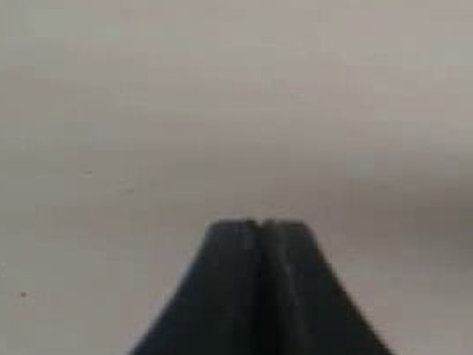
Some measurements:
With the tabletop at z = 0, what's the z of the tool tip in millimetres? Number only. 173
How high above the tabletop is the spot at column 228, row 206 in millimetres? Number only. 0
